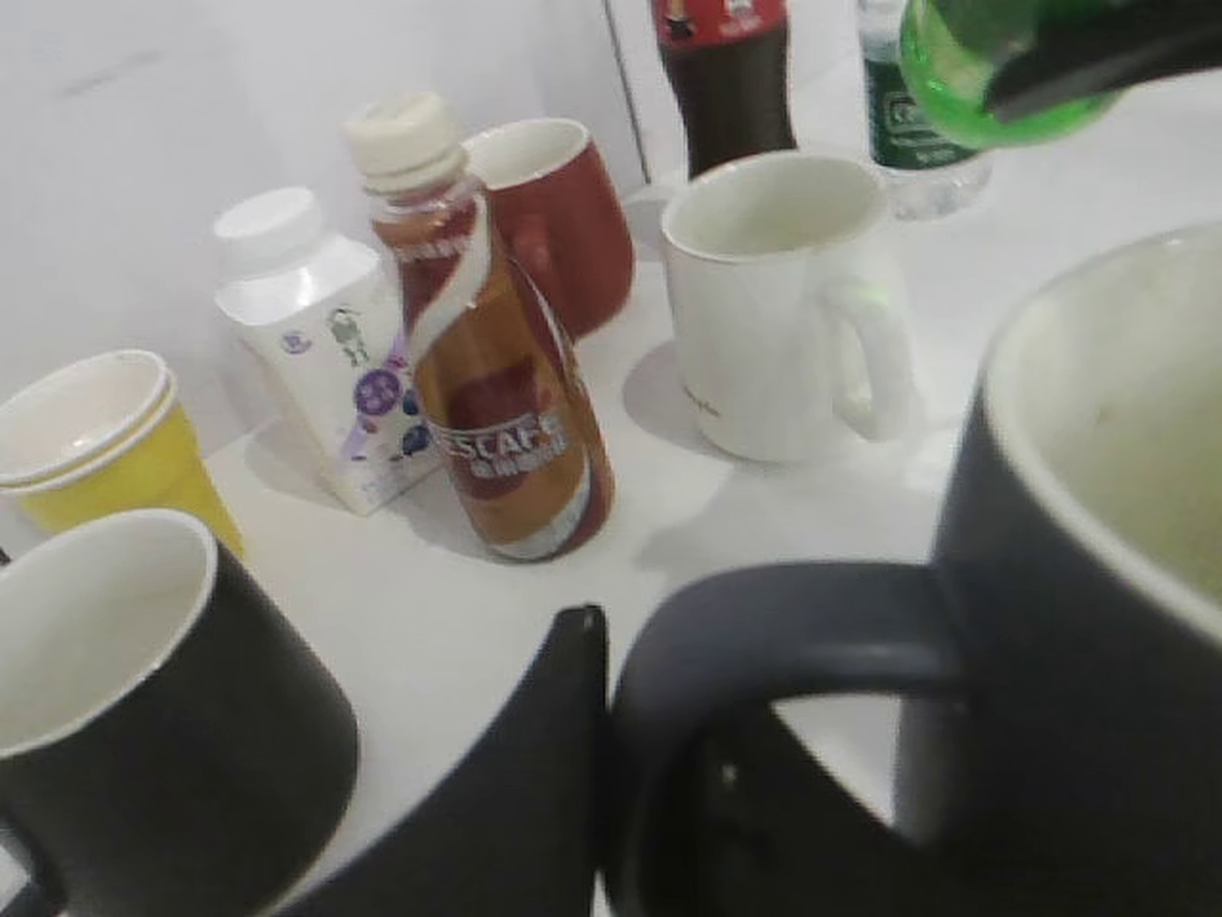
Q: Need to know the nearer one: the cola bottle or the white mug at pixel (783, 306).
A: The white mug is the nearer one.
Q: Looking at the picture, what's the actual width of the white mug at pixel (783, 306)?
A: Something like 3.3in.
Q: Estimate the distance between the camera and the red mug at pixel (556, 211).
A: Close to 17.0in.
Q: Camera-to-white carton range?
A: 13.9in or so.
